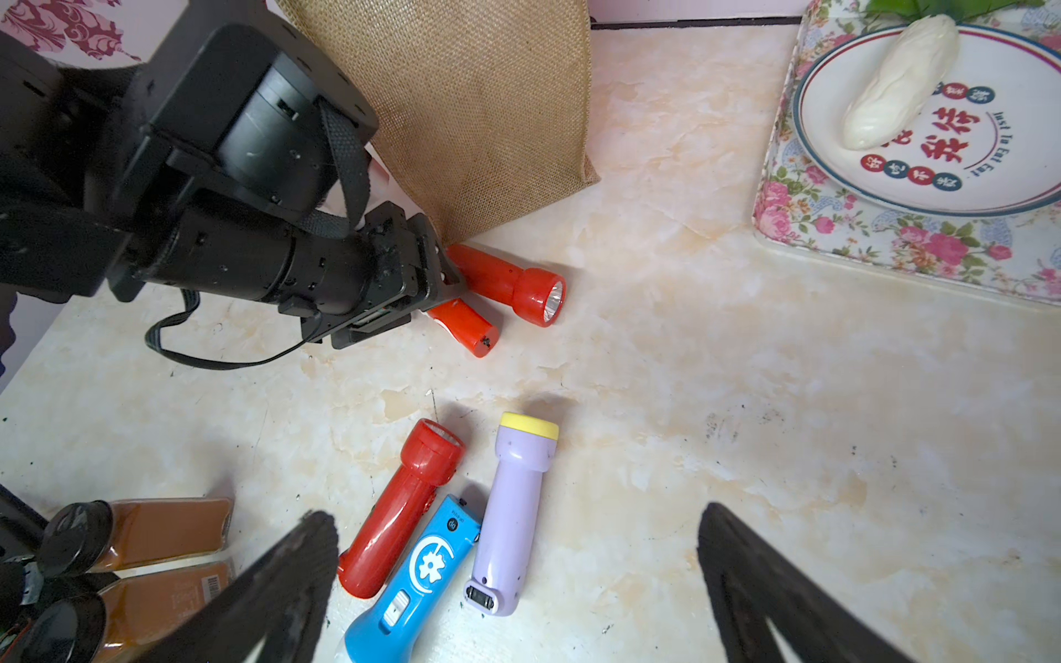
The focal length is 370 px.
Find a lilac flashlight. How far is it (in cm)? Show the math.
Pixel: (525, 447)
Opposite edges: (486, 510), (535, 521)
Size in pixels = √((535 - 486)² + (521 - 510)²) = 50 px
True size ≈ 3.5 cm
Depth = focal length · true size / size in pixels = 370 · 3.5 / 50 = 25.9 cm
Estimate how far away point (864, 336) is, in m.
0.28
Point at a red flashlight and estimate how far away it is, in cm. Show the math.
Pixel: (432, 452)
Opposite edges: (377, 499), (418, 522)
Size in pixels = √((418 - 377)² + (522 - 499)²) = 47 px
True size ≈ 3.5 cm
Depth = focal length · true size / size in pixels = 370 · 3.5 / 47 = 27.6 cm
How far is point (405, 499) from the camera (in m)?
0.28
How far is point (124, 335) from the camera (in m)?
0.47
